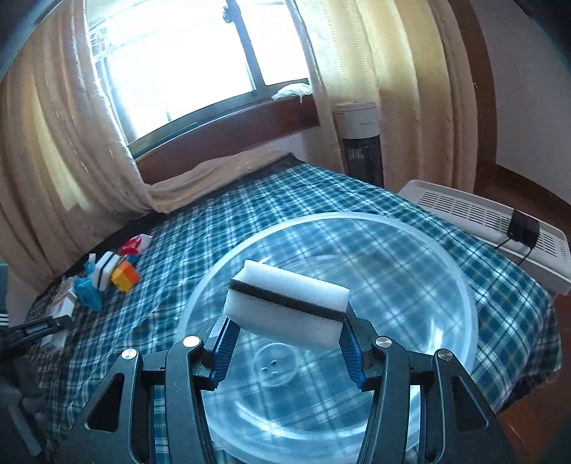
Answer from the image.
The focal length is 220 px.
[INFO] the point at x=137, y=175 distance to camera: 16.5 in
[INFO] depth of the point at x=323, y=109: 19.9 in
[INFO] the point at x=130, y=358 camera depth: 2.4 in
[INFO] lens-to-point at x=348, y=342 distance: 3.4 in
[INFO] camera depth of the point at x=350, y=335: 3.4 in
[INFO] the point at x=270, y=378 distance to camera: 5.5 in
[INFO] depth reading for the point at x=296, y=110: 22.4 in
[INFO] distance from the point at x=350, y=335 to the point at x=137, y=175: 21.4 in
